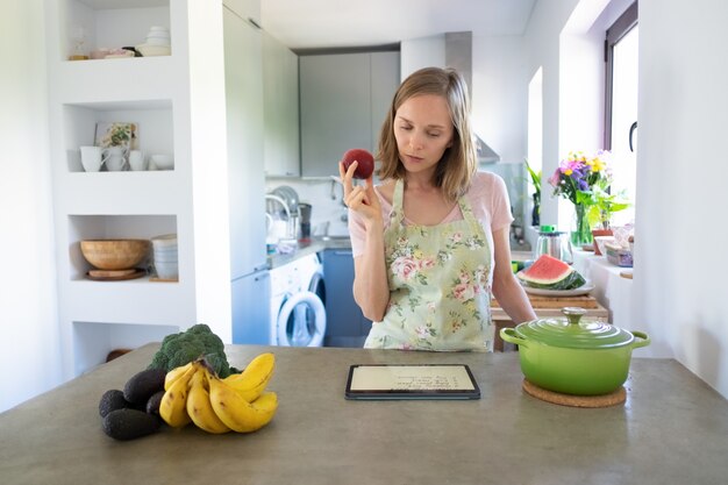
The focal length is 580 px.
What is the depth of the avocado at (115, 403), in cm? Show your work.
Opposite edges: (99, 413), (128, 402)
Physical size ≈ 5.3 cm
Apparent size = sqrt((128 - 99)^2 + (413 - 402)^2) = 31 px
Distance = focal length * physical size / apparent size = 580 * 5.3 / 31 = 99.2 cm
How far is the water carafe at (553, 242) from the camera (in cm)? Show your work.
Opposite edges: (532, 251), (573, 258)
Physical size ≈ 19.2 cm
Apparent size = sqrt((573 - 532)^2 + (258 - 251)^2) = 42 px
Distance = focal length * physical size / apparent size = 580 * 19.2 / 42 = 265.1 cm
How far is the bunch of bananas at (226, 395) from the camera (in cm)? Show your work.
Opposite edges: (159, 405), (277, 397)
Physical size ≈ 19.1 cm
Apparent size = sqrt((277 - 159)^2 + (405 - 397)^2) = 118 px
Distance = focal length * physical size / apparent size = 580 * 19.1 / 118 = 93.9 cm
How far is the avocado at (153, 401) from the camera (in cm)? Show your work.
Opposite edges: (160, 390), (154, 415)
Physical size ≈ 4.2 cm
Apparent size = sqrt((160 - 154)^2 + (415 - 390)^2) = 26 px
Distance = focal length * physical size / apparent size = 580 * 4.2 / 26 = 93.7 cm
